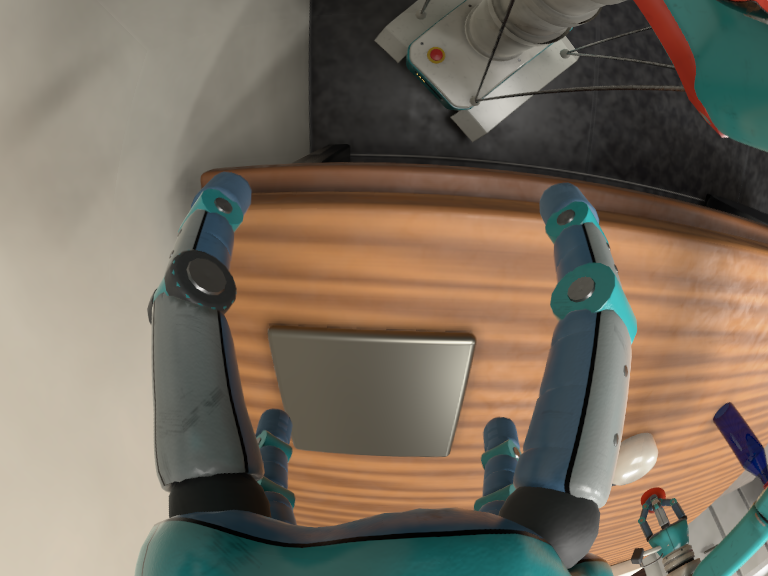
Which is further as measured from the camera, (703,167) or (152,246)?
(703,167)

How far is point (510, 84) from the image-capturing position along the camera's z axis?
87.3 cm

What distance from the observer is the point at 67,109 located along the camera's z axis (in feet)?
0.64

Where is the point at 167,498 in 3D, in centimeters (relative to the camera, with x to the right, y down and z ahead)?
(-29.6, 28.8, 35.5)

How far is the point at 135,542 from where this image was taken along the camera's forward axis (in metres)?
0.27

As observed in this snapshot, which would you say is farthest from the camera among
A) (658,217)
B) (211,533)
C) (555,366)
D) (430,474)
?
(430,474)

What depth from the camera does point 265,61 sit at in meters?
0.63

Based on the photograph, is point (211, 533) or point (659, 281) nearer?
point (211, 533)

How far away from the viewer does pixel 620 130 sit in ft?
3.31

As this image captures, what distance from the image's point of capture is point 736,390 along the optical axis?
1.608ft

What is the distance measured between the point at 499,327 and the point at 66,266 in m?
0.48

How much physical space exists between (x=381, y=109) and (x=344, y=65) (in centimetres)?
19.7

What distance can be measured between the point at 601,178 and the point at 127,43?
1407mm

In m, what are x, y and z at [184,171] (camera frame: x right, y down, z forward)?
(-0.279, -0.163, 0.417)

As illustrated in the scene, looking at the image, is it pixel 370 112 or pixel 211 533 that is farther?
pixel 370 112

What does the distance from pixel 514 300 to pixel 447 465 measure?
346 mm

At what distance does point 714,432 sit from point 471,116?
3.700 ft

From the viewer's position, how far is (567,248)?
72 mm

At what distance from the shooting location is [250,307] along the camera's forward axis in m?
0.42

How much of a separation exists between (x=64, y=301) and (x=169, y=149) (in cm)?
24.4

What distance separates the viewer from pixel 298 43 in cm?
83.2

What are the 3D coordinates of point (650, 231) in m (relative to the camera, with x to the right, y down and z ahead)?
(0.334, -0.071, 0.347)

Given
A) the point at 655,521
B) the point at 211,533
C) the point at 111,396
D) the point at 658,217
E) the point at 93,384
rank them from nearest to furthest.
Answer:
the point at 211,533
the point at 93,384
the point at 111,396
the point at 658,217
the point at 655,521
